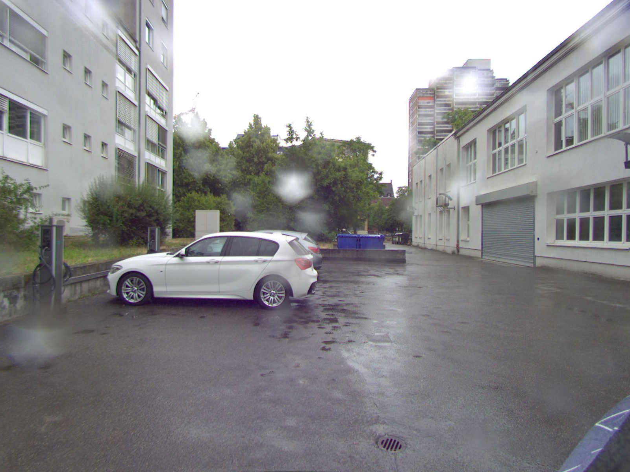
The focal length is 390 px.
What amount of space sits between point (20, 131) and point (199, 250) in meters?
13.4

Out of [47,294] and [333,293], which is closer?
[47,294]

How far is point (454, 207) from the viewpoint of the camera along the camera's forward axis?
29.9 metres

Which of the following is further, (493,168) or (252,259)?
(493,168)

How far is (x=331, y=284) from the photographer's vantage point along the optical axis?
10.9 m

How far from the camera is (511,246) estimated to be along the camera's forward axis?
2076 cm

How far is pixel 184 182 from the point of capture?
127ft

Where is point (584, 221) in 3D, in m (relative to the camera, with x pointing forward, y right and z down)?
(18.00, 11.92, -0.62)

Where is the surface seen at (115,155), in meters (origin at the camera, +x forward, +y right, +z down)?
(20.99, -11.06, -4.25)

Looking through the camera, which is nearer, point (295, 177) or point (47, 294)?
point (47, 294)

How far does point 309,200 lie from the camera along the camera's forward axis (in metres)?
26.4

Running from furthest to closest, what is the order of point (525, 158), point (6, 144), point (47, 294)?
1. point (525, 158)
2. point (6, 144)
3. point (47, 294)

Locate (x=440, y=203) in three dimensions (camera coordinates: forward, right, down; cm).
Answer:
(3179, 998, -247)

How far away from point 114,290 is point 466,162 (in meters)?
26.3

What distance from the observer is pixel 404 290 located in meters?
10.2

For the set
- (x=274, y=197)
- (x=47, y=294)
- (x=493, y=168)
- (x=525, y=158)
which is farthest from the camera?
(x=274, y=197)

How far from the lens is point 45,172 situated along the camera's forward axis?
49.3 ft

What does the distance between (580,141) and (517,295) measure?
922cm

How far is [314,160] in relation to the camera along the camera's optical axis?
2616 cm

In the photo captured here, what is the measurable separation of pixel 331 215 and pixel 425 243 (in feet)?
44.7

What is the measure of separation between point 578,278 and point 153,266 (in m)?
12.7

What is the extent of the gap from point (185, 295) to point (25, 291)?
2.58m

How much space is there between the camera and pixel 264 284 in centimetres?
736
